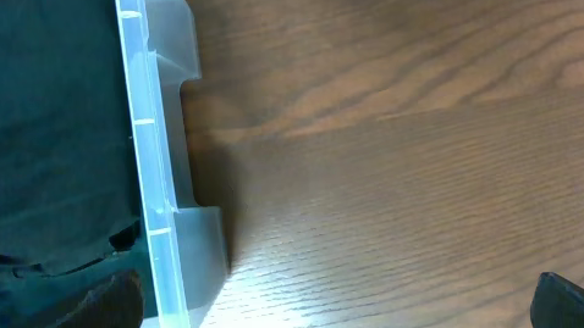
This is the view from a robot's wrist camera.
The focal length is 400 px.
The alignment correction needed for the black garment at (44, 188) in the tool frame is 17.6 cm left and 4.3 cm down.
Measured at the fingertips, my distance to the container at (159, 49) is 17.5 cm.
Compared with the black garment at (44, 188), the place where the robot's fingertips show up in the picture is lower.
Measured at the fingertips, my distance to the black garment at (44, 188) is 22.5 cm.
